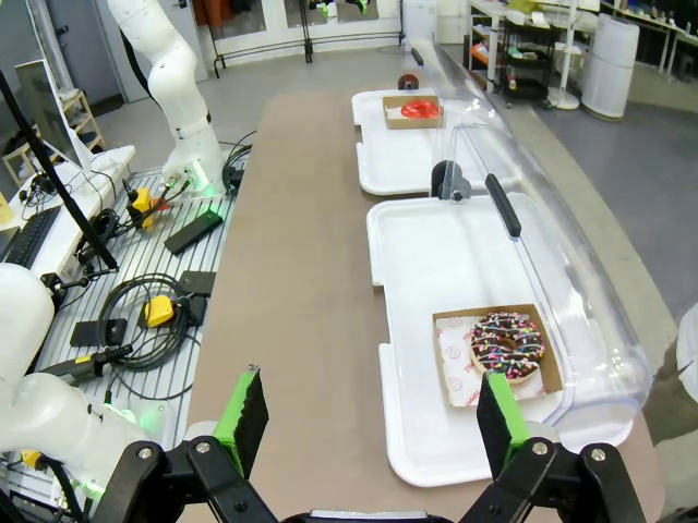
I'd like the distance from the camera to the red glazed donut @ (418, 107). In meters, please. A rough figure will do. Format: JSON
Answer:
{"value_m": 0.89}
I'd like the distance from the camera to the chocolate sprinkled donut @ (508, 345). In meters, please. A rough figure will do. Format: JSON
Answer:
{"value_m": 0.45}
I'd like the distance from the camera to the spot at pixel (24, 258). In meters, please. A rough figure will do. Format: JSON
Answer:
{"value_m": 0.84}
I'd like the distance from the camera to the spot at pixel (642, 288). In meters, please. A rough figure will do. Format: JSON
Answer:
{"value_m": 1.49}
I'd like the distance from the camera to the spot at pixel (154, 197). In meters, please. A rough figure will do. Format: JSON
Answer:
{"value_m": 1.02}
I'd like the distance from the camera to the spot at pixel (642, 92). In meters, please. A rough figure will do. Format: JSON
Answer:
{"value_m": 3.28}
